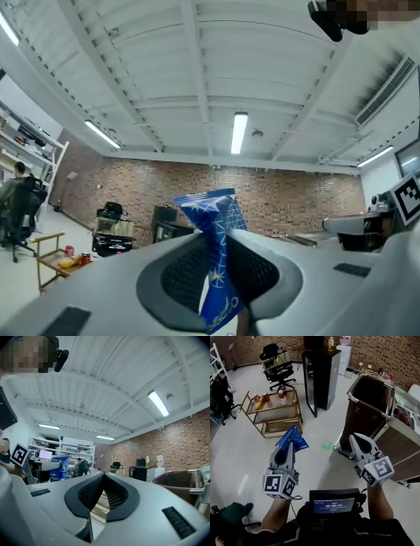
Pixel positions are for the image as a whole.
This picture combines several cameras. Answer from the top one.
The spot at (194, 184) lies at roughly 159.3 inches from the camera.
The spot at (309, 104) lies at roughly 74.1 inches from the camera.
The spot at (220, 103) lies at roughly 97.4 inches from the camera.
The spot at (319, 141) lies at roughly 117.2 inches from the camera.
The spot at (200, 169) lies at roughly 166.0 inches from the camera.
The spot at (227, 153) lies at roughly 168.7 inches from the camera.
